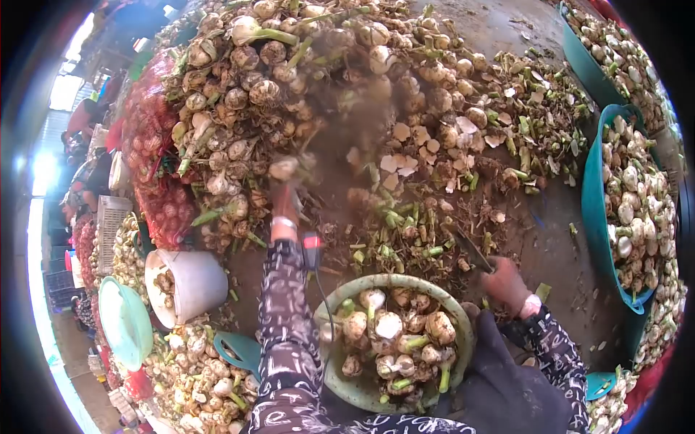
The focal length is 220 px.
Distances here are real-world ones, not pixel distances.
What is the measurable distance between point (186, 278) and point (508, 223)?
84.5 centimetres

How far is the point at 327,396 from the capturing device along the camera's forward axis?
41.8cm

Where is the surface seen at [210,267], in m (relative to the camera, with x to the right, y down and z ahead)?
(-0.445, 0.115, 0.583)

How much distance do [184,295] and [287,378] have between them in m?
0.474

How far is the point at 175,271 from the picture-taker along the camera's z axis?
461mm

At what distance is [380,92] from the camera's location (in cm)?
37.5

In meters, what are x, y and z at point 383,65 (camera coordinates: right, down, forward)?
(0.055, -0.297, 0.321)

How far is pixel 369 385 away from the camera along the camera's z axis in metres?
0.463

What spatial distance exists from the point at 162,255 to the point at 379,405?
0.712 meters

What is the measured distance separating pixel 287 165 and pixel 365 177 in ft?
0.612

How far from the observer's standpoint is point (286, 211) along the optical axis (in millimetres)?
427

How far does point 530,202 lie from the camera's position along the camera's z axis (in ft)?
1.375

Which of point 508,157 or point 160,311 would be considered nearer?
point 508,157

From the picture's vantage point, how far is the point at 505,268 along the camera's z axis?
0.324m

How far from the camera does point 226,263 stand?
66.3cm

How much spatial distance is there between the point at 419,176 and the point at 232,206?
0.475 metres

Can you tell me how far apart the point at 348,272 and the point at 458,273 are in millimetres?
265

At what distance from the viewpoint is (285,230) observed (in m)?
0.419

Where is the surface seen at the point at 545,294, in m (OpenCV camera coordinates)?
(0.494, 0.166, 0.398)

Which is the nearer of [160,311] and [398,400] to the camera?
[398,400]
